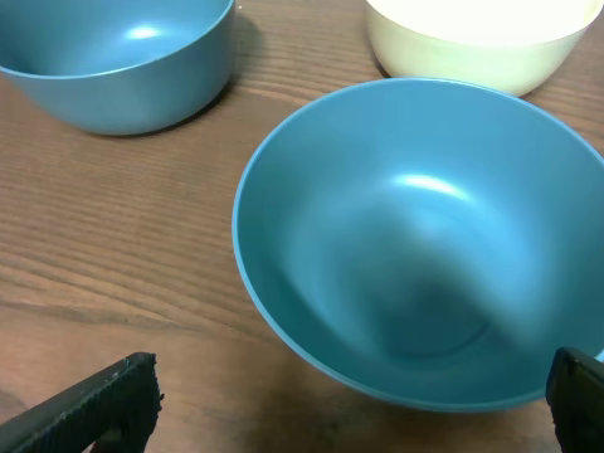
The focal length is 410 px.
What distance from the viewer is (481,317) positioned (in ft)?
0.641

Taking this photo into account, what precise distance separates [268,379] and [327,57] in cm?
26.2

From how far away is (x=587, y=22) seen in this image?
0.236m

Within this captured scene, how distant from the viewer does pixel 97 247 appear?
251 millimetres

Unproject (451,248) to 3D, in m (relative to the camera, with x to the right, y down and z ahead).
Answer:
(0.083, 0.012, 0.220)

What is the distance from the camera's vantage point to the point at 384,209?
0.780ft

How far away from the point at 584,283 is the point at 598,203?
0.037m

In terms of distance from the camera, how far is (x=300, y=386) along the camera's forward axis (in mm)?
191

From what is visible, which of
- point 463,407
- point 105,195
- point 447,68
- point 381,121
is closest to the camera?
point 463,407

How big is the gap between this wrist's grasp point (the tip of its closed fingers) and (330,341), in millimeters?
93

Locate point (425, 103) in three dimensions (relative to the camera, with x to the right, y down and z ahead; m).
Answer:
(0.068, -0.067, 0.219)

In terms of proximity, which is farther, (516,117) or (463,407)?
(516,117)

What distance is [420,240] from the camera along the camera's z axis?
0.225 metres

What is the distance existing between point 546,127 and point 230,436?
0.207 metres

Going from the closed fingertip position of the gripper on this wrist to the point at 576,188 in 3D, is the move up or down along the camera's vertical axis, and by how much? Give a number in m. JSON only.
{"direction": "up", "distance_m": 0.052}

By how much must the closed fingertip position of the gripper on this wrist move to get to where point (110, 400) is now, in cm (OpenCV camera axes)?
(-4.5, -0.1, -1.3)

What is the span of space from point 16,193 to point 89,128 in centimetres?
6.2

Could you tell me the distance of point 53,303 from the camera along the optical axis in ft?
0.763

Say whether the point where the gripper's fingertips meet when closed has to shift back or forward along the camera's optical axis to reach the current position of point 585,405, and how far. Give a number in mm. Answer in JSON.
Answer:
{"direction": "back", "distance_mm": 20}

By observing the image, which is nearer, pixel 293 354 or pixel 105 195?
pixel 293 354

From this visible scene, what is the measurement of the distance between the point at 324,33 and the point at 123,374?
34.8cm

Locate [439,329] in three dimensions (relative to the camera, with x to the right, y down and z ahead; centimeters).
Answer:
(6.8, 5.1, 19.5)

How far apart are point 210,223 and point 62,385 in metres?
0.108

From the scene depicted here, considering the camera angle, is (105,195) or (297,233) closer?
(297,233)

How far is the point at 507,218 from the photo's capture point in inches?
8.46

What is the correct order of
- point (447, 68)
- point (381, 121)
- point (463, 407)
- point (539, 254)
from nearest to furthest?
point (463, 407) → point (539, 254) → point (381, 121) → point (447, 68)

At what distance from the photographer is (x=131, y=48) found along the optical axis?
1.189 ft
